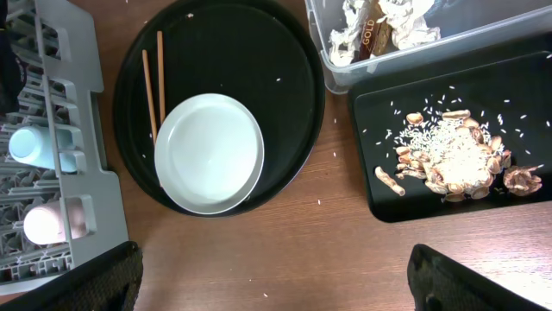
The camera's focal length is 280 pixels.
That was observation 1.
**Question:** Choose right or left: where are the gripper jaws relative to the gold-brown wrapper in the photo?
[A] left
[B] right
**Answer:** A

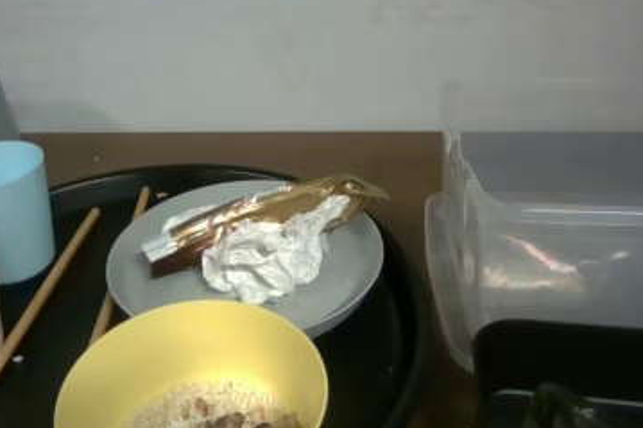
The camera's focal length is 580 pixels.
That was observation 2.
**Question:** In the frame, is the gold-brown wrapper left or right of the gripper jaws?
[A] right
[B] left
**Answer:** B

